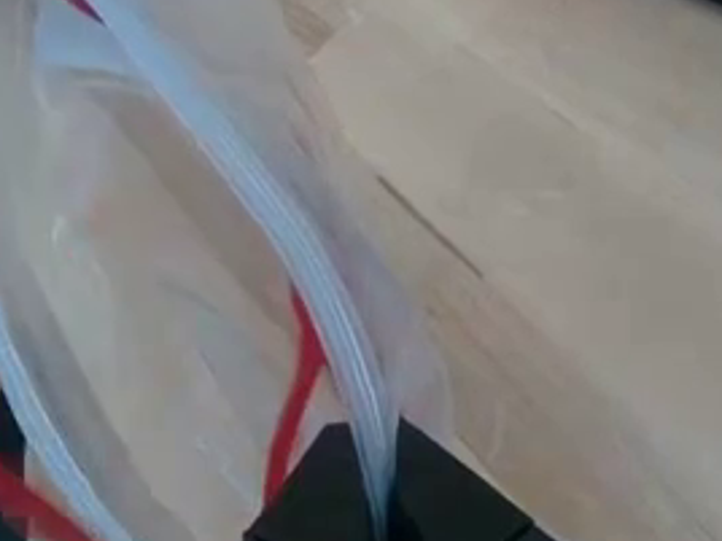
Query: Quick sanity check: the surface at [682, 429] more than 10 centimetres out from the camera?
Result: yes
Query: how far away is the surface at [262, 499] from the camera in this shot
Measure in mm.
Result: 258 millimetres or so.
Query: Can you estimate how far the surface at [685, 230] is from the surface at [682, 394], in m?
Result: They're about 0.045 metres apart.
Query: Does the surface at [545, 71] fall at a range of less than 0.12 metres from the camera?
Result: no
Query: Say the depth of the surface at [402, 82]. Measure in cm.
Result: Depth: 30.2 centimetres.
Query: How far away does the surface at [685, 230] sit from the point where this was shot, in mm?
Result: Around 242 millimetres.
